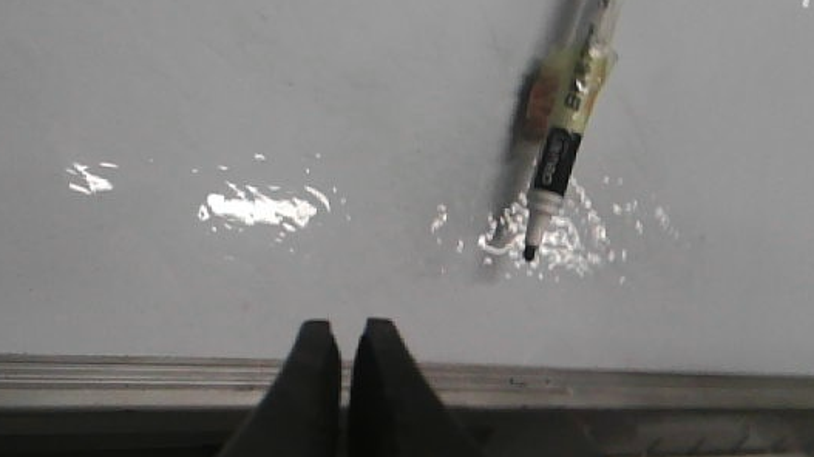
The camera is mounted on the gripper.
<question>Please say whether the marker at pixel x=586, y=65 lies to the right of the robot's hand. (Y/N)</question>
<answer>Y</answer>
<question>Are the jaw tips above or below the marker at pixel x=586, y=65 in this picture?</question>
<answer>below</answer>
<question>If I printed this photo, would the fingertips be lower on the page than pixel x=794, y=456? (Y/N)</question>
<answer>N</answer>
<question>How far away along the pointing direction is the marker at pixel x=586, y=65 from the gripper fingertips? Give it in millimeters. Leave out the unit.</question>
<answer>209</answer>
